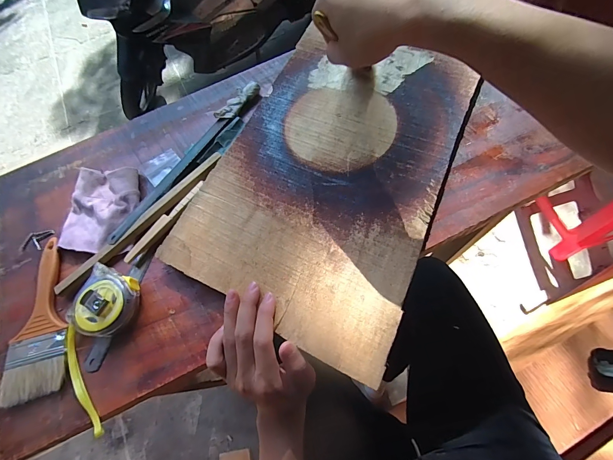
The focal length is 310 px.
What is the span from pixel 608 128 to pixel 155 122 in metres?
0.534

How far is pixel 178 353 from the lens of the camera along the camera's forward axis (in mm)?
334

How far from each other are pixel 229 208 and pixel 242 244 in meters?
0.053

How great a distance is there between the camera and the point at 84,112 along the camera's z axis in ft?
5.799

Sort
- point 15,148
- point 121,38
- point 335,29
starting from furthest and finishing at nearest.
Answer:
point 15,148
point 121,38
point 335,29

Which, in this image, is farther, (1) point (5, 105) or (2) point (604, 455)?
(1) point (5, 105)

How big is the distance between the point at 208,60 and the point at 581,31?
1.699m

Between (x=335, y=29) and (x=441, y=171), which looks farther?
(x=441, y=171)

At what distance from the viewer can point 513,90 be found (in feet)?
0.806

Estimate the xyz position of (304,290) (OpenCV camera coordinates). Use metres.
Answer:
(-0.002, 0.065, 0.327)

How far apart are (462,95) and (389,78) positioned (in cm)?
10.0

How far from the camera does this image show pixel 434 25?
22.8 cm

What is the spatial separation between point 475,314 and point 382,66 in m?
0.507

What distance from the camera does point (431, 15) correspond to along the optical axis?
8.88 inches

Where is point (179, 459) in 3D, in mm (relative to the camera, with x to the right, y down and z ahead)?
(-437, 789, 1053)

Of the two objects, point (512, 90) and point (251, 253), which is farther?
point (251, 253)

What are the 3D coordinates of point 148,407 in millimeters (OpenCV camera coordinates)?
(-579, 648, 1121)

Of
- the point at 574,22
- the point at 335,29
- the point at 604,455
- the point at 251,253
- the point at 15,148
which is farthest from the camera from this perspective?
the point at 15,148

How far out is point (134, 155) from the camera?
0.461m

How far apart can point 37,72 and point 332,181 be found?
2515 mm

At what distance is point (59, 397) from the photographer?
12.92 inches

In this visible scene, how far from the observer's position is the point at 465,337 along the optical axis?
1.908ft

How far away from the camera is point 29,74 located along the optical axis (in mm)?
1926
